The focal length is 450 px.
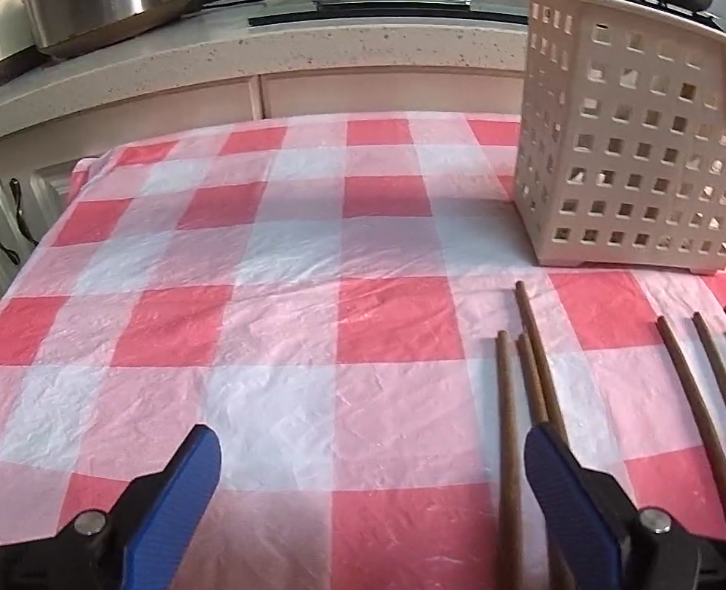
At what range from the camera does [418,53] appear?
36.2 centimetres

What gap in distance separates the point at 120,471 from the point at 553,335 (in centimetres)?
20.0

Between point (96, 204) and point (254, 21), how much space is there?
24.7 centimetres

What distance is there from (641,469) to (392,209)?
207 millimetres

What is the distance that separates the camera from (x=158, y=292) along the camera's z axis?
23.3 cm

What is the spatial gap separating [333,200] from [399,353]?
0.137m

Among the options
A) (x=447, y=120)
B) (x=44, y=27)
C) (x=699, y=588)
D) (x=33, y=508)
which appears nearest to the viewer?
(x=699, y=588)

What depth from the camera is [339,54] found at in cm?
36.2

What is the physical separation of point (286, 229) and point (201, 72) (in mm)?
220

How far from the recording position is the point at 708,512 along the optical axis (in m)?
0.123

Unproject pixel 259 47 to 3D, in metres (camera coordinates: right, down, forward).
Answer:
(-0.093, -0.222, 0.355)

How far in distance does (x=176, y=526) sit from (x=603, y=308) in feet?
0.699

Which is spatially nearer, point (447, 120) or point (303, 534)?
point (303, 534)

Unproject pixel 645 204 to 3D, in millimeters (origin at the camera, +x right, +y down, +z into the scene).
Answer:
(148, -49, 201)

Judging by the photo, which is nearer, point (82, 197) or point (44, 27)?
point (82, 197)

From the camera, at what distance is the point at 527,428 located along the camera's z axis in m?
0.164

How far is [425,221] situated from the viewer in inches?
10.72

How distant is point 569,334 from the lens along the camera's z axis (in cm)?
19.9

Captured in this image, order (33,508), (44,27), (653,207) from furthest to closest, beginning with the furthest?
1. (44,27)
2. (653,207)
3. (33,508)

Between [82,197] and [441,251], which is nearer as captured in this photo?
[441,251]

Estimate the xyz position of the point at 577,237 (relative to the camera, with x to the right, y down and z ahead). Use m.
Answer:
(0.114, -0.032, 0.221)

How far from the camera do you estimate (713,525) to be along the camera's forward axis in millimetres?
119

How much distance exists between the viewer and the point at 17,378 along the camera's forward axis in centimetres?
18.8
